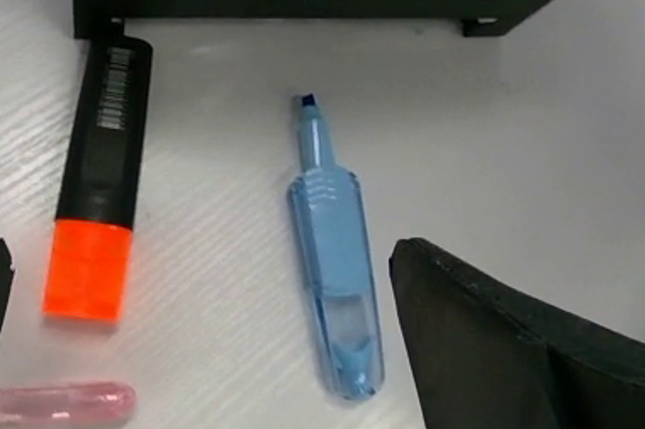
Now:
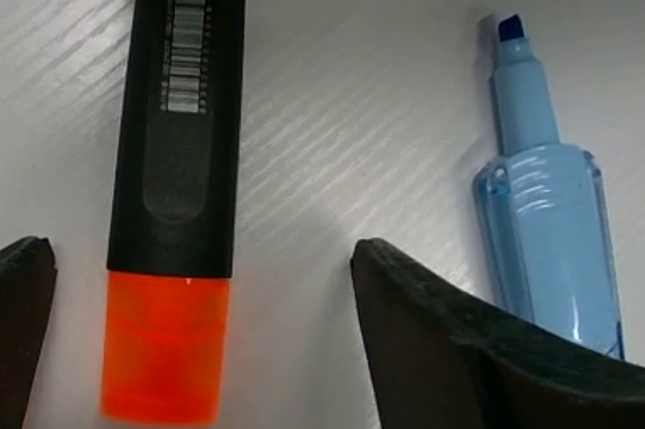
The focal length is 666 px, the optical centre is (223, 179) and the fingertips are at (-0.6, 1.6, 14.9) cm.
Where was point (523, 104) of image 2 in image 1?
[315, 142]
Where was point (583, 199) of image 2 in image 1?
[349, 199]
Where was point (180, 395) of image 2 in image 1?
[96, 300]
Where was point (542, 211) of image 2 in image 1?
[326, 200]
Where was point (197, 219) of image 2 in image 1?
[114, 190]
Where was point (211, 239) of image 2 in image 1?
[122, 203]
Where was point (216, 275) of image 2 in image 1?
[124, 225]
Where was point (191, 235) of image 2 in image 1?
[110, 199]
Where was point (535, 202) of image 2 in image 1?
[321, 196]
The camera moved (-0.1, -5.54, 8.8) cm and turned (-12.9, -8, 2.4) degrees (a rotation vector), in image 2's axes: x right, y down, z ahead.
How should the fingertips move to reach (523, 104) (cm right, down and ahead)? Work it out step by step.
Match in image 1: (315, 142)
Lens distortion: small
Corrected for the turn = (315, 142) rotated by (12.9, 8, -2.4) degrees = (413, -23)
Parallax in y = -23 - 104 = -127 px
Pixels from centre = -23 - 179 = -202 px
Depth = (focal length * move down - pixels from centre * move ahead) / parallax = (666 * (-5.54) - (-202) * 8.8) / (-127) = (-3689.64 - (-1777.6)) / (-127) = -1912.04 / (-127) = 15.1 cm
Right of the camera = (x - centre x) * depth / focal length = (523 - 223) * 15.1 / 666 = 6.8 cm
Down from the camera = (y - centre y) * depth / focal length = (104 - 179) * 15.1 / 666 = -1.7 cm
Offset = (right, down, depth) - fingertips = (6.8, -1.7, 15.1) - (-0.6, 1.6, 14.9) = (7.4, -3.3, 0.2) cm
If I closed now, would that point be between the fingertips? no
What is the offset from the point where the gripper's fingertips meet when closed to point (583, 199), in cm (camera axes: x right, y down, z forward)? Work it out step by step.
Match in image 1: (349, 199)
Lens distortion: small
Corrected for the turn = (349, 199) rotated by (12.9, 8, -2.4) degrees = (450, 37)
Parallax in y = 37 - 199 = -162 px
Pixels from centre = 37 - 179 = -142 px
Depth = (focal length * move down - pixels from centre * move ahead) / parallax = (666 * (-5.54) - (-142) * 8.8) / (-162) = (-3689.64 - (-1249.6)) / (-162) = -2440.04 / (-162) = 15.1 cm
Right of the camera = (x - centre x) * depth / focal length = (583 - 223) * 15.1 / 666 = 8.2 cm
Down from the camera = (y - centre y) * depth / focal length = (199 - 179) * 15.1 / 666 = 0.5 cm
Offset = (right, down, depth) - fingertips = (8.2, 0.5, 15.1) - (-0.6, 1.6, 14.9) = (8.8, -1.1, 0.2) cm
If I closed now, would that point be between the fingertips? no
